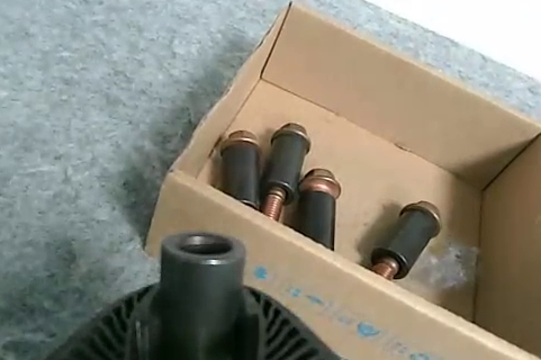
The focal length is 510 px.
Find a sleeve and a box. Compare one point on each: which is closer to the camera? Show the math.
Sleeve: at (197, 268), depth ≈ 10.5 cm
Box: at (349, 320), depth ≈ 18.6 cm
Depths: 10.5 < 18.6
Answer: sleeve
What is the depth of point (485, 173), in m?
0.291
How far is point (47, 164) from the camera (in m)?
0.223
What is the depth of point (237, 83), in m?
0.228
